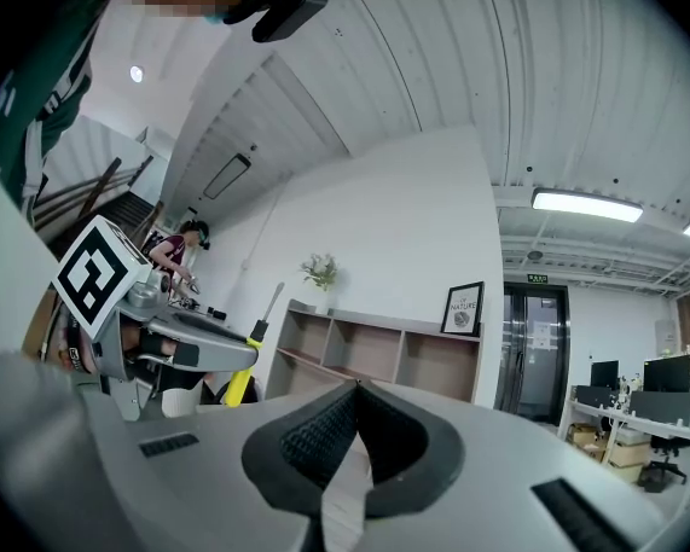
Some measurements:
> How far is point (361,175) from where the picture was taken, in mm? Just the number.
1359
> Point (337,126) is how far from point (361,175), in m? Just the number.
0.492
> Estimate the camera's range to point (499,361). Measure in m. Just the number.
0.482
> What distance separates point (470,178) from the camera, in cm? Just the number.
84.9
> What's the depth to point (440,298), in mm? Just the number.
699
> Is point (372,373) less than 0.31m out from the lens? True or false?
False
